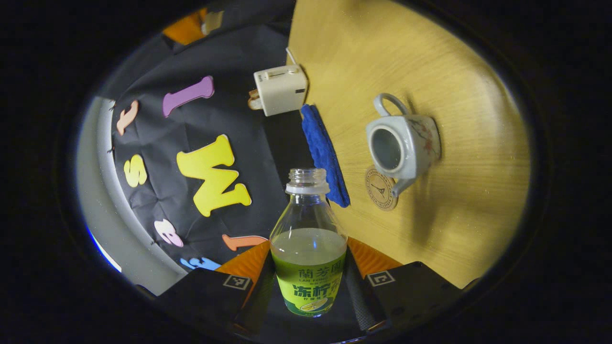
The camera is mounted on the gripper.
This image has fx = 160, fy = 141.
Query: camera to the spot at (335, 130) distance pls
Result: 34.4cm.
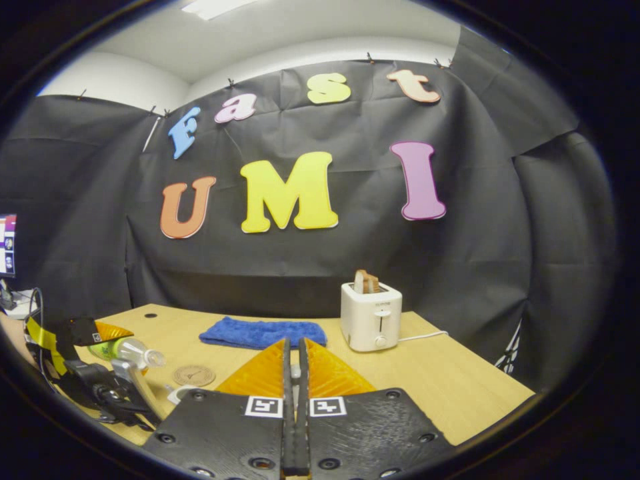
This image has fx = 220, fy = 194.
Query: camera to the spot at (321, 137) distance pls
Result: 73.9cm.
